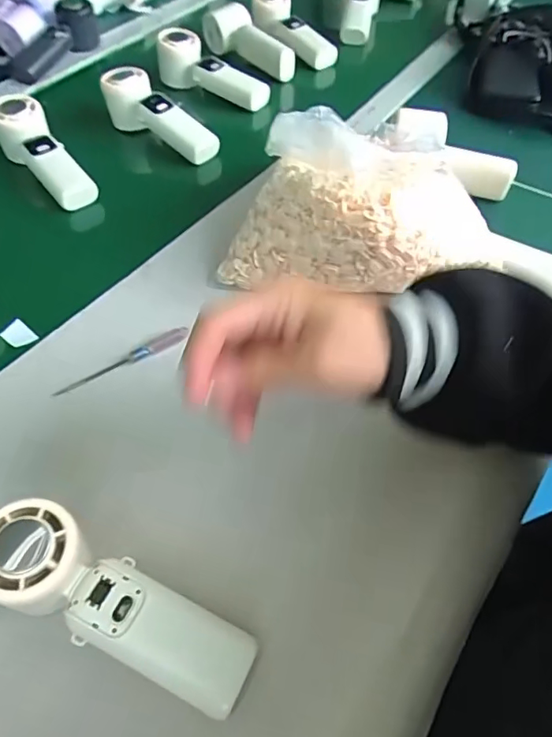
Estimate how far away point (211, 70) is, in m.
0.673
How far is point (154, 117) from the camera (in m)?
0.596
